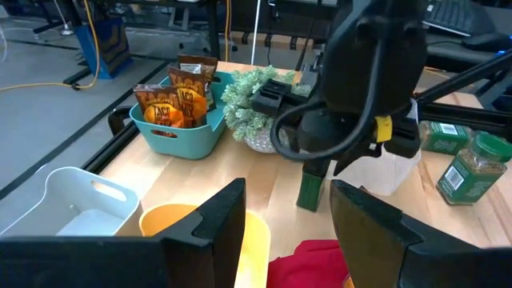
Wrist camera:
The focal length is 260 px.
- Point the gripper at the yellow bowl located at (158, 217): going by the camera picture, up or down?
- down
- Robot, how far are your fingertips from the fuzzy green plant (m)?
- about 0.311m
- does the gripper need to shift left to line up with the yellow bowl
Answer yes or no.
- yes
